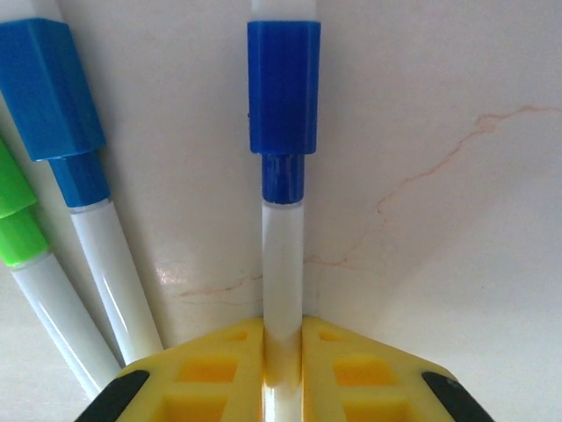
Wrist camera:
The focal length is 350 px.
### Q: distance between the blue-capped pen at <110, 272> and the green-capped pen at <53, 308> (inches)?
0.8

### camera to point <284, 282> distance pls
(Unit: inches)
3.1

### Tell me how far it is between point <322, 119> and point <366, 333>. (Unit: inches)
2.2

### Could you tell me how far apart point <54, 134> and point <335, 70> really are (inches)?
2.2

